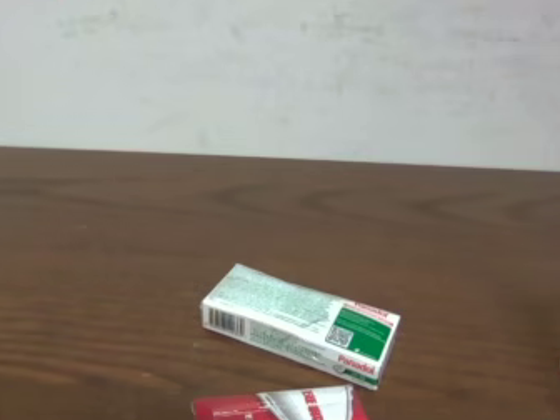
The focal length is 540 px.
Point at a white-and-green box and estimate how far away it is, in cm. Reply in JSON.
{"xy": [307, 325], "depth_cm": 33.2}
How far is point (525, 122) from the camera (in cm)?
57.5
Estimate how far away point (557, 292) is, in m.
0.420
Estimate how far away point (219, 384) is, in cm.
32.7
